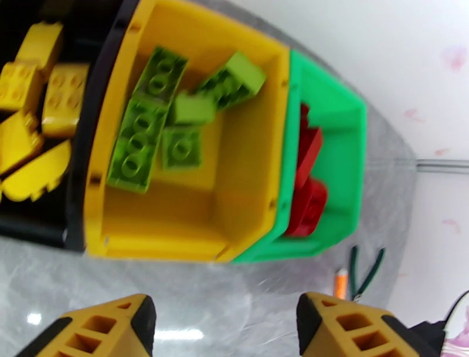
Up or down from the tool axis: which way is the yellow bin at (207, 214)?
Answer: down
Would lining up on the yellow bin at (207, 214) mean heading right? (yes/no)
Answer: no
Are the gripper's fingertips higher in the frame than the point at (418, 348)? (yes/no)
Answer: yes
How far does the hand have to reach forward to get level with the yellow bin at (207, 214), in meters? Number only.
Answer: 0.130
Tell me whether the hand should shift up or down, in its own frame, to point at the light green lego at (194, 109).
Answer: up
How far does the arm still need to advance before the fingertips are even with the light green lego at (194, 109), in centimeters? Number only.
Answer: 13.0
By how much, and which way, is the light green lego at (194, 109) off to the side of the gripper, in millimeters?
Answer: left by 27
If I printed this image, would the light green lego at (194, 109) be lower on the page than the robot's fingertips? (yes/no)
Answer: no
